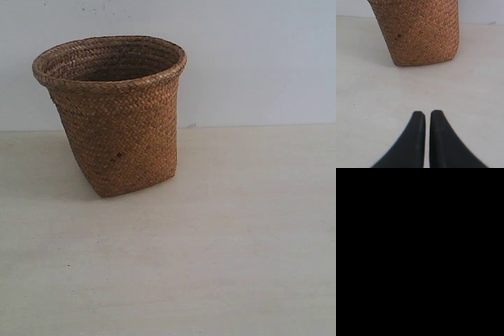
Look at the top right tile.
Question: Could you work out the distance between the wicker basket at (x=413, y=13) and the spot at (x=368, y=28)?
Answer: 16.1 in

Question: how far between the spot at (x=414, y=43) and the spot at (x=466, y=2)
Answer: 9.6 in

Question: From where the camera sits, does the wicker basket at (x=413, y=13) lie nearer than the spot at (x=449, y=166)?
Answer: no

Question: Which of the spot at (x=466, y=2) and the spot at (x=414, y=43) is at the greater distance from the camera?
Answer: the spot at (x=466, y=2)

